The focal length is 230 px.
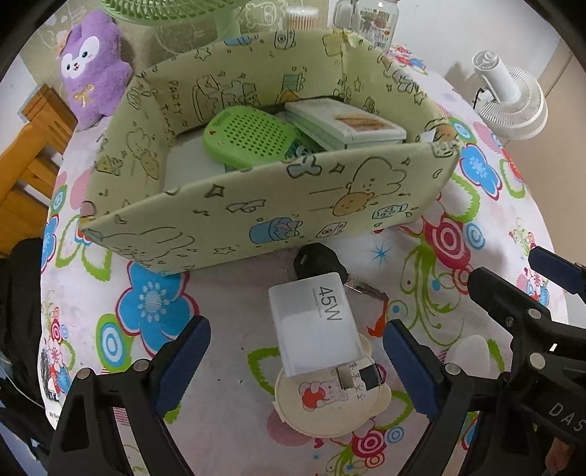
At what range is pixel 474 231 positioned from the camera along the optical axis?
0.175m

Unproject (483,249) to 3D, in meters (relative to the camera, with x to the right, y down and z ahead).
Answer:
(0.188, 0.007, 0.169)

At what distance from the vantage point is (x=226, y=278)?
0.163 metres

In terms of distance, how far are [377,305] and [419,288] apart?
0.040 metres

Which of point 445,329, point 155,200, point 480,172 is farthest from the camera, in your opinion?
point 480,172

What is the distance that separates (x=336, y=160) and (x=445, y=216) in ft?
0.532

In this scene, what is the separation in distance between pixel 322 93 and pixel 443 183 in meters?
0.153

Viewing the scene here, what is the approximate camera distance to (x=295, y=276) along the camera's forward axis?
0.163m

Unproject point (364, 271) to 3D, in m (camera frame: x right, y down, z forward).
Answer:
(0.053, 0.025, 0.163)

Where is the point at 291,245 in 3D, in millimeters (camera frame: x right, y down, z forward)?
(-1, 5, 154)

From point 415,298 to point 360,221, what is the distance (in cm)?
8.0

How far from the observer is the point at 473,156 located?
212mm

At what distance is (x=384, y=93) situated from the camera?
130mm

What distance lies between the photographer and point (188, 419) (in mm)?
123

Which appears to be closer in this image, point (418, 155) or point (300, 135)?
point (418, 155)

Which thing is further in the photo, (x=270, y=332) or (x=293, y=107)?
(x=293, y=107)

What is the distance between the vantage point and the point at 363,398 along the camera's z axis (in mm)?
123

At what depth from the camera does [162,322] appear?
0.494ft

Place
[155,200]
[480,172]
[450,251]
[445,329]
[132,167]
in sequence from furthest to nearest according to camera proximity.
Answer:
[480,172] → [450,251] → [445,329] → [132,167] → [155,200]

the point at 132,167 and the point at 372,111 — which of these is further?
the point at 372,111

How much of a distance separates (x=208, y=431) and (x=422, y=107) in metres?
0.265

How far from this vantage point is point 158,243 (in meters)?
0.101

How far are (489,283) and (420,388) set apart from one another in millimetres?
63
